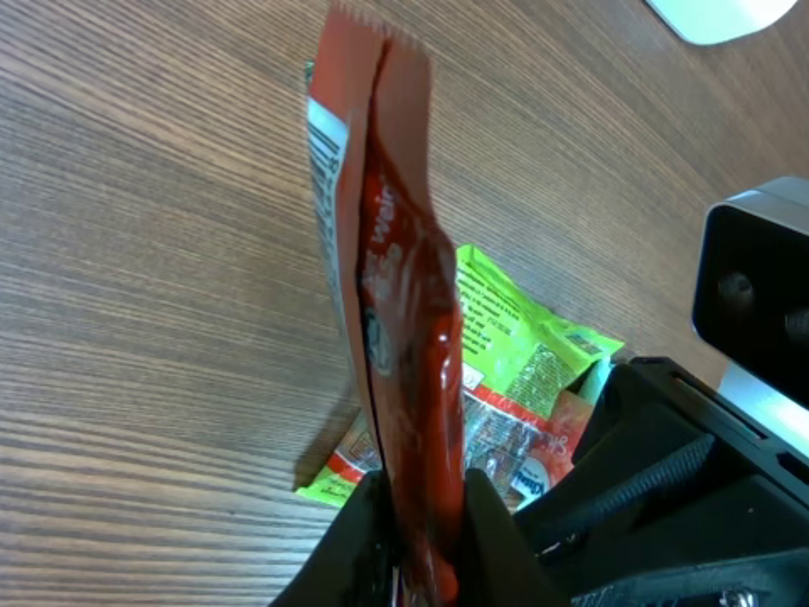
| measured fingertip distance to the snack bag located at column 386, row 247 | 4.7 cm |
